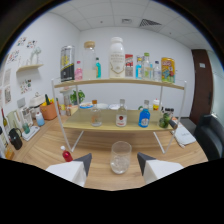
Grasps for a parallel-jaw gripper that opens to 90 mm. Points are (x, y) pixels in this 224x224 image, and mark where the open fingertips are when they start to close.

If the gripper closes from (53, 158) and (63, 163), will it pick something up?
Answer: No

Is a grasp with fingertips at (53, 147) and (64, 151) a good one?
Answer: No

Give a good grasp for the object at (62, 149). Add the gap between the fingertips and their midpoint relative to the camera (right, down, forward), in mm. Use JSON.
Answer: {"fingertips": [[63, 155], [67, 149]], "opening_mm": 36, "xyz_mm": [-191, 165, 295]}

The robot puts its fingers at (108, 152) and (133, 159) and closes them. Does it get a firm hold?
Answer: Yes

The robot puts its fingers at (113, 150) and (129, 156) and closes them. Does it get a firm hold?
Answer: No

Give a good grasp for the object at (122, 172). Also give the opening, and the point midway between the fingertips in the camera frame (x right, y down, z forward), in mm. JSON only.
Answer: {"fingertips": [[108, 152], [133, 154]], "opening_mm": 83, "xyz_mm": [29, 134, 262]}

